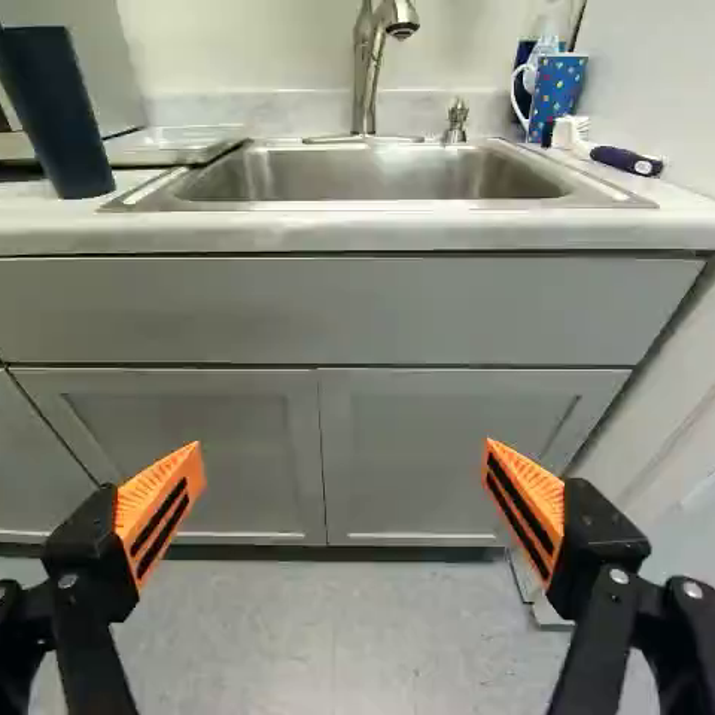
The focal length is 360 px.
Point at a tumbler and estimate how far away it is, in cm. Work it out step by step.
Position in the image: (52, 115)
Edge pixels: (18, 120), (89, 97)
Span in pixels = √((89 - 18)² + (120 - 97)²) = 75 px
Physical span ≈ 8.2 cm
Depth = focal length · physical span / span in pixels = 360 · 8.2 / 75 = 39.4 cm
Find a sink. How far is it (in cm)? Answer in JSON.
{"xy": [373, 179], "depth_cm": 76.0}
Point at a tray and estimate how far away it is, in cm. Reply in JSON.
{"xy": [179, 152], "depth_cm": 59.0}
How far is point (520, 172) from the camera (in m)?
0.596
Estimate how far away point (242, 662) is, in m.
0.745
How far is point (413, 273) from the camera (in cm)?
41.1
